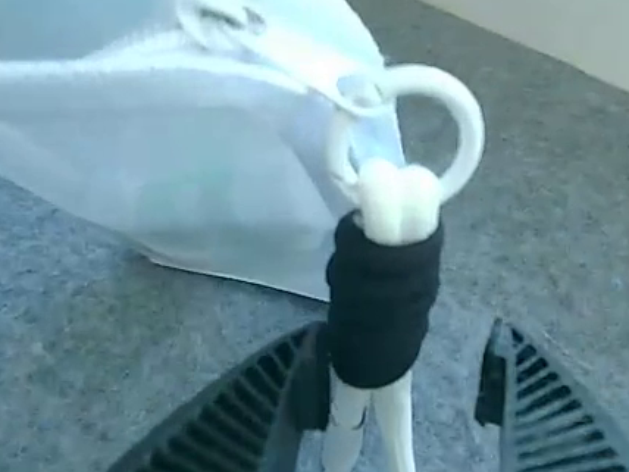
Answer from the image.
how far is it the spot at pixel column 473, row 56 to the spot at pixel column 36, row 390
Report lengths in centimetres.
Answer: approx. 35.5 cm
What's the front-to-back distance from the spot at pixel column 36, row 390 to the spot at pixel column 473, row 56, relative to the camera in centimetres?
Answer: approx. 21.8 cm
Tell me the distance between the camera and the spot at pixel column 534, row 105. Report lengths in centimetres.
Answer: approx. 41.6 cm
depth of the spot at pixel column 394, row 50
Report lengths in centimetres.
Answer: approx. 46.8 cm
